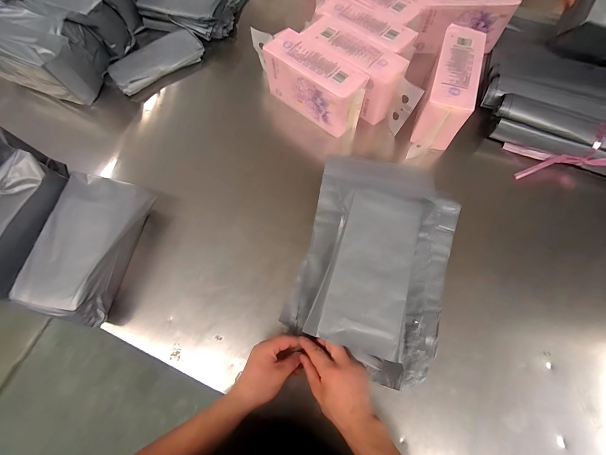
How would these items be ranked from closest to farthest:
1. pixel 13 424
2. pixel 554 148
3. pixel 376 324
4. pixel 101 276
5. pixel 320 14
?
pixel 376 324 → pixel 101 276 → pixel 554 148 → pixel 320 14 → pixel 13 424

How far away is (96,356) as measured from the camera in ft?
4.34

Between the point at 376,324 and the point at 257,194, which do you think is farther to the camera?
the point at 257,194

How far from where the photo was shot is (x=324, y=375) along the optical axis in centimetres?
41.5

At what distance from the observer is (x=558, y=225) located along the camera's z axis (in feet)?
2.86

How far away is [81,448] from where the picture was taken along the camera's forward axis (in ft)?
3.96

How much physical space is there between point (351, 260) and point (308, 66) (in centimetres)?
44.0

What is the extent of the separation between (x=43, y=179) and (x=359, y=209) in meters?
0.59

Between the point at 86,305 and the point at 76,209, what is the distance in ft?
0.61

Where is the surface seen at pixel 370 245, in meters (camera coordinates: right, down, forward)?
(0.118, 0.032, 0.492)

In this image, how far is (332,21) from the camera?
67.6cm

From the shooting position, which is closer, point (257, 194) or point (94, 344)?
point (257, 194)

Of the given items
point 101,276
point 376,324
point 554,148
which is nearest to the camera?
point 376,324

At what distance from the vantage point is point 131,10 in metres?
0.82

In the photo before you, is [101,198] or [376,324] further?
[101,198]

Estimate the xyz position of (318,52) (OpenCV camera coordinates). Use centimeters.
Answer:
(3.5, -39.5, 63.9)

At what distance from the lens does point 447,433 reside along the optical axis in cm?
48.0

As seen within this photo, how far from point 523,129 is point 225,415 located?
79.7 cm

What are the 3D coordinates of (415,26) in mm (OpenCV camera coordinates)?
(269, -480, 678)

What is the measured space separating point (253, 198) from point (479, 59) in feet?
1.94

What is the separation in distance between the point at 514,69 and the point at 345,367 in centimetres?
108.5

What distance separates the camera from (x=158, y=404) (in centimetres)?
131.1

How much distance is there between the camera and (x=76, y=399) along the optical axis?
50.04 inches
